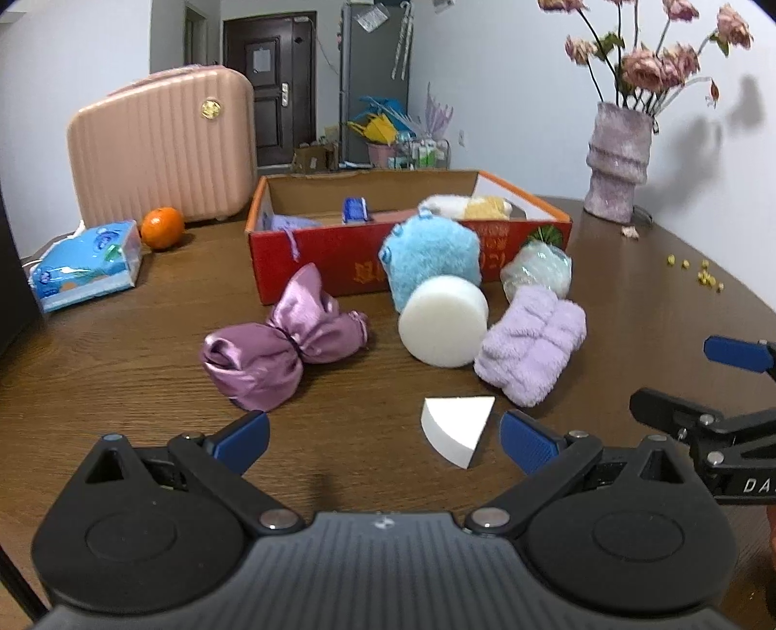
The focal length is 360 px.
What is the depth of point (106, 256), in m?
0.30
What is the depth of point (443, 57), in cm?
178.7
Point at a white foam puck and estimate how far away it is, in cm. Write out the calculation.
Position in the image: (443, 320)
Edges: (427, 363), (461, 278)
Size in the image = sqrt((461 - 427)**2 + (363 - 278)**2) = 92 px
Physical size ~ 6.4 cm
Depth = focal length * physical size / size in the image = 360 * 6.4 / 92 = 25.0 cm
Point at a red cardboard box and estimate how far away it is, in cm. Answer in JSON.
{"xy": [343, 252], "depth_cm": 30.2}
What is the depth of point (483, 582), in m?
0.04
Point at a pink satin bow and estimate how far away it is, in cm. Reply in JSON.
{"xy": [254, 366], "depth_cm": 20.5}
